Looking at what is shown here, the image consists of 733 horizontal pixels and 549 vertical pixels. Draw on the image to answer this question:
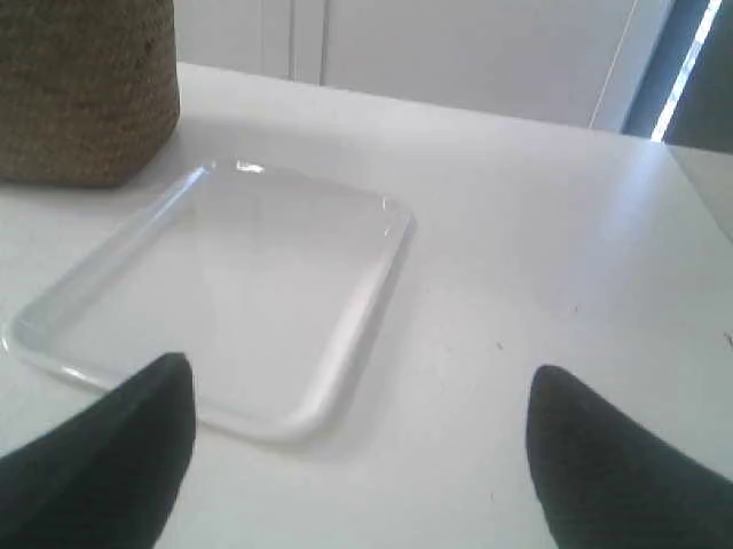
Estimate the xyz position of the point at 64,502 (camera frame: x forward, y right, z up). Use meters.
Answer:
(0.068, -0.036, -0.030)

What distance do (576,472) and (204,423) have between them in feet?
0.78

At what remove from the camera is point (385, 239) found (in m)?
0.45

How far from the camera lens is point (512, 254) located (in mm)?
452

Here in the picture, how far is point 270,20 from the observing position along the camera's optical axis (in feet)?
2.45

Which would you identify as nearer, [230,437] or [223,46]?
[230,437]

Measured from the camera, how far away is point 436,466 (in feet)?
0.94

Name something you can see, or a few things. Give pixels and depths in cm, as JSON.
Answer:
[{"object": "white table", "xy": [550, 229], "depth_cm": 48.8}, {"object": "straw basket", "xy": [80, 93], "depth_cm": 41.1}, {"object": "white tray", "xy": [230, 276], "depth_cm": 39.4}]

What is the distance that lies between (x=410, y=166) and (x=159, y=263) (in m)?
0.27

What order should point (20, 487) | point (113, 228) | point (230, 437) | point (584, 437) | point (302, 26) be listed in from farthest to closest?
1. point (302, 26)
2. point (113, 228)
3. point (230, 437)
4. point (584, 437)
5. point (20, 487)

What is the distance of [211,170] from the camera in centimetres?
51.6

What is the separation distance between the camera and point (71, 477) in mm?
71

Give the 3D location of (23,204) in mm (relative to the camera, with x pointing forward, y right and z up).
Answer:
(444, -266, 37)

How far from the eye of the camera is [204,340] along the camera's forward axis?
13.46 inches

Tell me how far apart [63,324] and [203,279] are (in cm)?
8.8

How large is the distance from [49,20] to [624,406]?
432 millimetres

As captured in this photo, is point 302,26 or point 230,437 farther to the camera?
point 302,26

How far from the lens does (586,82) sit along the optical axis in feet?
2.78
